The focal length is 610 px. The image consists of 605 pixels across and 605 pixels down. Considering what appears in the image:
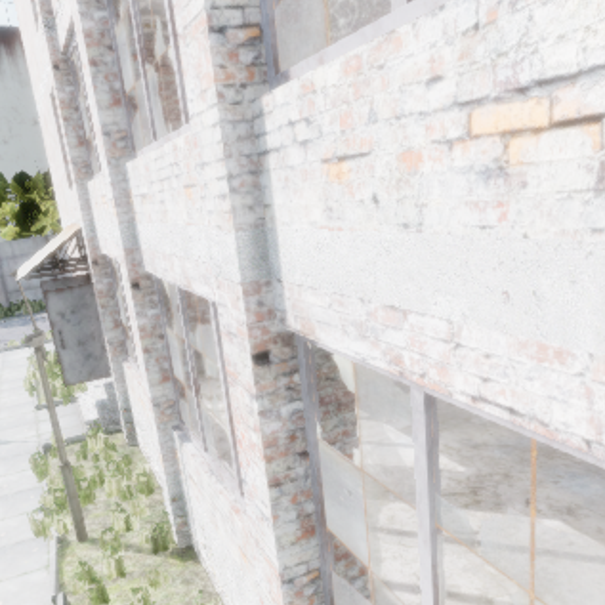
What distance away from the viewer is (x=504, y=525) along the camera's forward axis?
6432mm

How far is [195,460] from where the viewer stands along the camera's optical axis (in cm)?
710

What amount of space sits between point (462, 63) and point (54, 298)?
1242 cm

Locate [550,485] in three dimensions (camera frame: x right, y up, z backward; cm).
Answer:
(288, -218, -718)

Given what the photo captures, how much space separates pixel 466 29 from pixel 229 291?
2.29 metres

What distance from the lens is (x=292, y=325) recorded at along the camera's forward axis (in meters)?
3.60

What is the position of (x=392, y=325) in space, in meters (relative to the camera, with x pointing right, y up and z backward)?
(0.37, -0.11, -2.62)

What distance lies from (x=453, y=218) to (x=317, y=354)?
1969 millimetres

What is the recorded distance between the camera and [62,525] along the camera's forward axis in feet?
30.1

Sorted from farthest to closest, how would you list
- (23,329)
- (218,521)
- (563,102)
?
1. (23,329)
2. (218,521)
3. (563,102)

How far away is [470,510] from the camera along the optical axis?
267 inches

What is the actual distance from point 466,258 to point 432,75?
0.61m

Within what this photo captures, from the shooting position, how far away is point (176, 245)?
590 cm

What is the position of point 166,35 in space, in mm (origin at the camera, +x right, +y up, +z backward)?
(-2663, 5051, -12316)

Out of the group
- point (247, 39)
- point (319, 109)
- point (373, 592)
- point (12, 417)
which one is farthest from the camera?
point (12, 417)

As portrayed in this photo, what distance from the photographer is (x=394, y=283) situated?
2.56 meters

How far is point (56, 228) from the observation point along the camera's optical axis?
135ft

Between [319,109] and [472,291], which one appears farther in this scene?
[319,109]

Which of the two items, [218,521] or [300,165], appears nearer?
[300,165]

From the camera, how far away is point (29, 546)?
8.91 m

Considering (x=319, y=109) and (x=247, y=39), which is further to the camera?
(x=247, y=39)

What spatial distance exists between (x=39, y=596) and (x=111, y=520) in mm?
1733

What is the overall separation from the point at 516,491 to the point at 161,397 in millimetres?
4637
